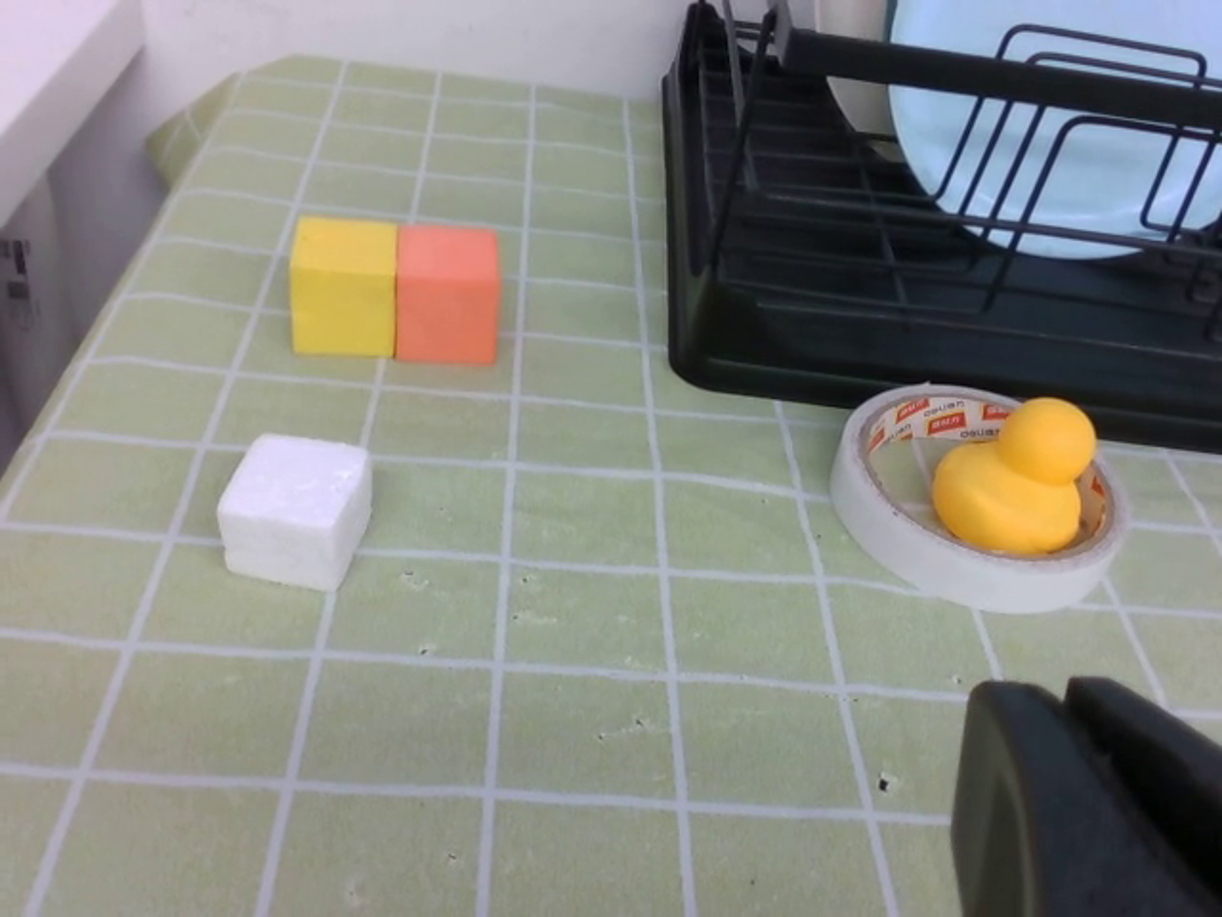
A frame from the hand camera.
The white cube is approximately 4.2 cm in width.
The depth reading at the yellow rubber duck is 36.4 cm.
